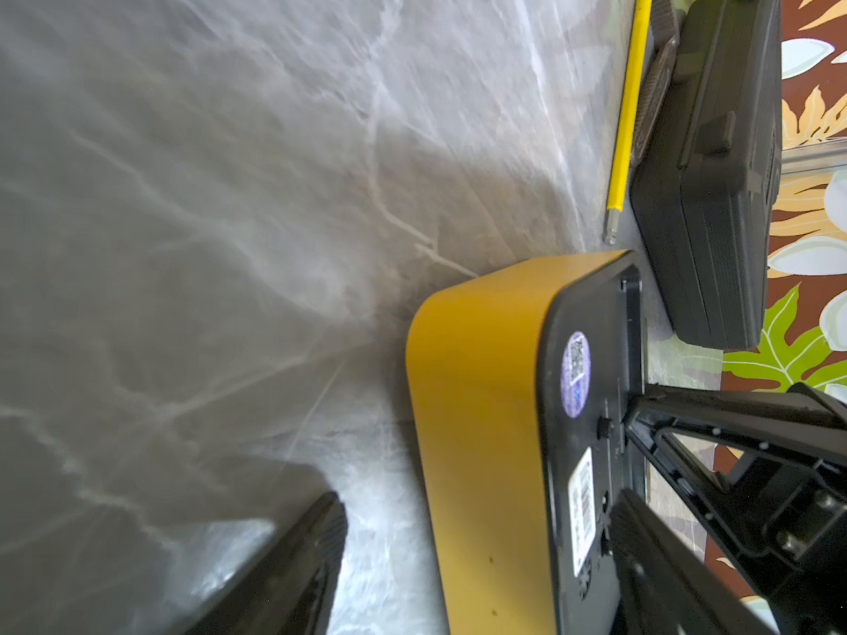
Increasing the gripper's distance from the round purple sticker requires a lateral move to the left.
Toward the paper barcode label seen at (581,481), the round purple sticker must move in the image in this vertical direction: down.
In image coordinates, the gripper lies on the following side of the paper barcode label: left.
